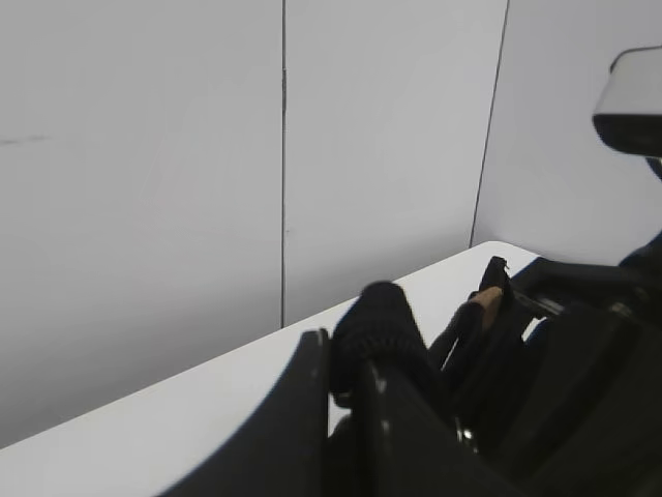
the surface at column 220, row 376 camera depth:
49 centimeters
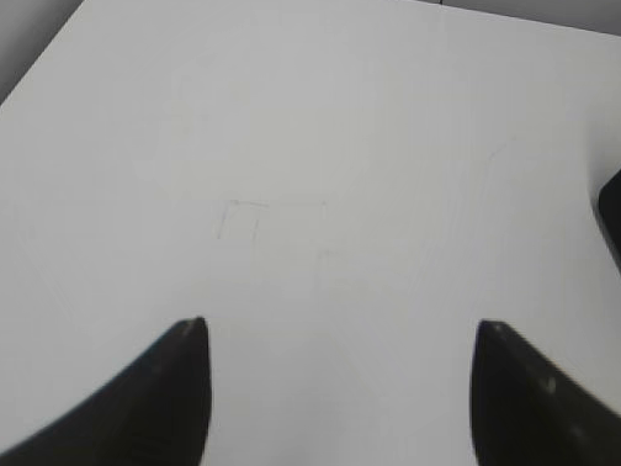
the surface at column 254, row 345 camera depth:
35 centimeters
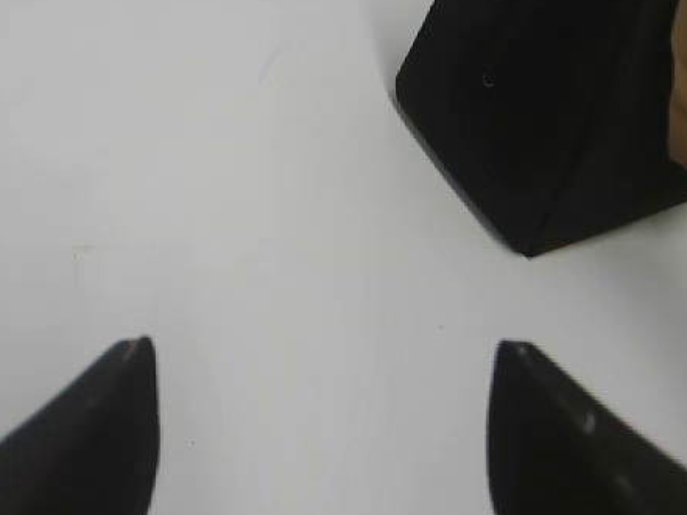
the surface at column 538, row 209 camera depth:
39 centimeters
